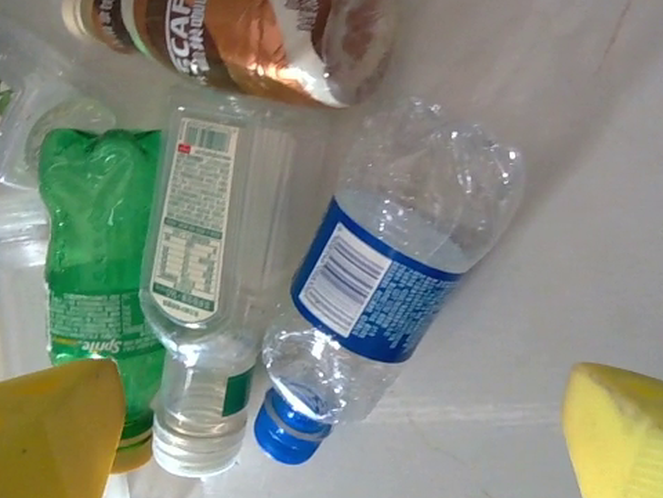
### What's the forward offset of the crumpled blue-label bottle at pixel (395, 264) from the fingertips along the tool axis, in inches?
3.3 in or so.

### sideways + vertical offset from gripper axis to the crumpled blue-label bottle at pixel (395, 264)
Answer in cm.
Move 1.8 cm right and 3.0 cm down.

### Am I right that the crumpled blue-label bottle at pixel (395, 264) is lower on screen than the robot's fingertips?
No.

